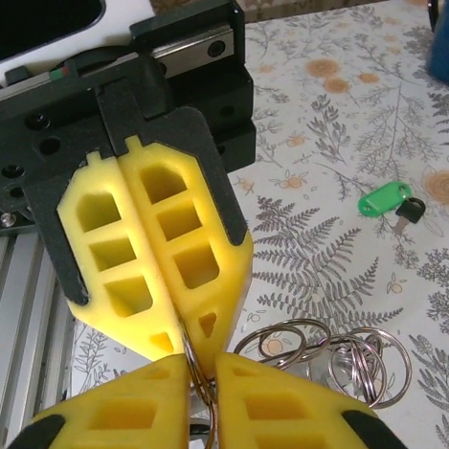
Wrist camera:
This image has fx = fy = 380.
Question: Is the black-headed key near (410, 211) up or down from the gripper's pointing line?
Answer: down

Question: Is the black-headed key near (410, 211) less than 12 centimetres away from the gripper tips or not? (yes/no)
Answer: no

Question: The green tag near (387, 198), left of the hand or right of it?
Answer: right

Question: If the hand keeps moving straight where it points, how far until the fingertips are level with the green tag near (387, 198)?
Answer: ~0.22 metres

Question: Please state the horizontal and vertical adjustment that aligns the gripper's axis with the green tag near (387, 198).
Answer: right 0.16 metres, down 0.04 metres

